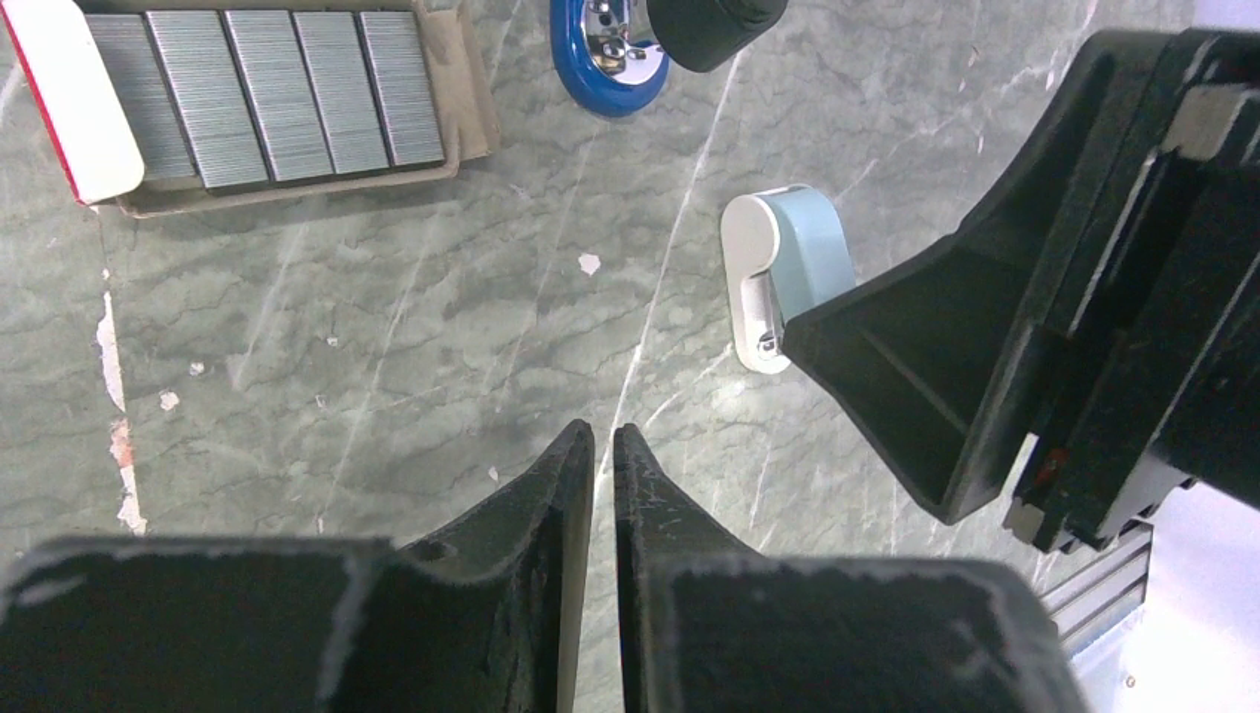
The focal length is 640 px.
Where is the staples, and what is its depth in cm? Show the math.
Location: (275, 97)
Endpoints: (251, 100), (309, 85)
Apparent size = sqrt((309 - 251)**2 + (100 - 85)**2) = 60 px
True size ~ 1.2 cm
Distance from the camera = focal length * true size / apparent size = 640 * 1.2 / 60 = 12.8 cm
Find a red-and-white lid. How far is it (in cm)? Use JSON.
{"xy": [52, 89], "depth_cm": 11.2}
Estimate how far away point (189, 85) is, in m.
0.132
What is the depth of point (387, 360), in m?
0.166
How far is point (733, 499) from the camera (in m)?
0.246
